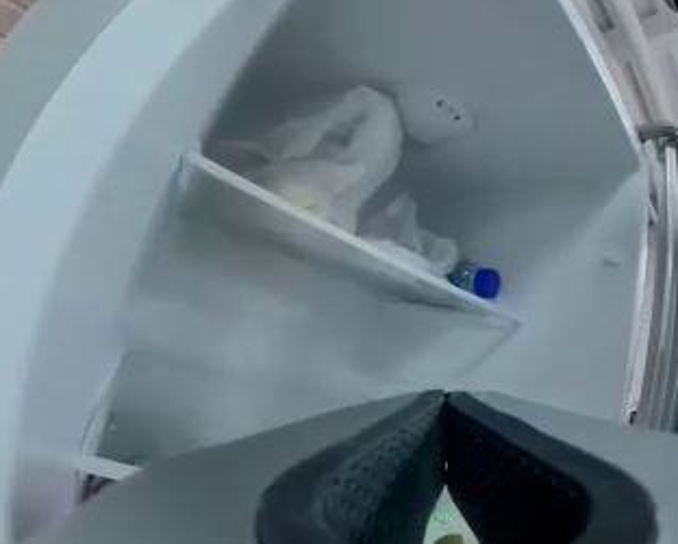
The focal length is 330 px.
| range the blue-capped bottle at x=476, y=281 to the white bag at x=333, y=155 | 240 millimeters |
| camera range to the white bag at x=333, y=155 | 357 millimeters |
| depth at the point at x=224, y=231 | 472 millimeters |
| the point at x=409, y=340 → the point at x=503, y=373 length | 186 millimeters |
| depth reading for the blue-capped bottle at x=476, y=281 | 403 millimeters |
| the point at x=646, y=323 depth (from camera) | 245 millimeters |
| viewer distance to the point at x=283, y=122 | 370 millimeters |
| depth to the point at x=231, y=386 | 488 millimeters |
